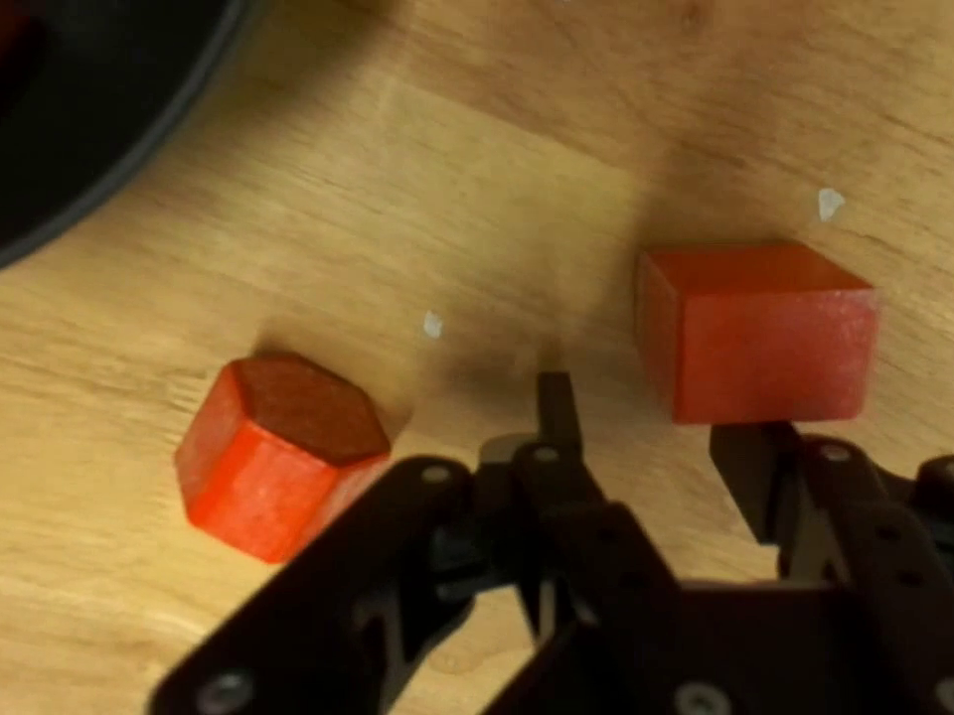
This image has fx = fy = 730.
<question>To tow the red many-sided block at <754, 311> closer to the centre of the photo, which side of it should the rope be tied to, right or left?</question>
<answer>Left</answer>
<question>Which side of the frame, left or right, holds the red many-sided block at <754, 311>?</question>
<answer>Right</answer>
